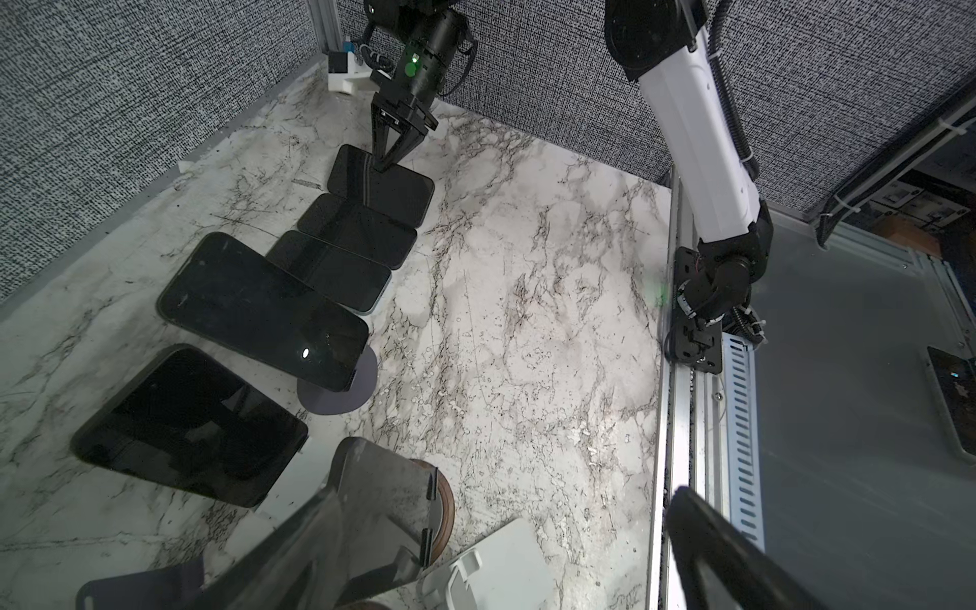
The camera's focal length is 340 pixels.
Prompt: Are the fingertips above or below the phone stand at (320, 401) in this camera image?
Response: Below

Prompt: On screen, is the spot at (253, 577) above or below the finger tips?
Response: Below

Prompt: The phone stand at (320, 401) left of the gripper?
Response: Yes

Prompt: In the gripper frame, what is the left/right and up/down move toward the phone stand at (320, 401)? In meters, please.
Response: 0.190 left, 0.154 down

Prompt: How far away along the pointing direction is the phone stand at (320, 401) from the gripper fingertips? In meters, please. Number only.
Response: 0.227

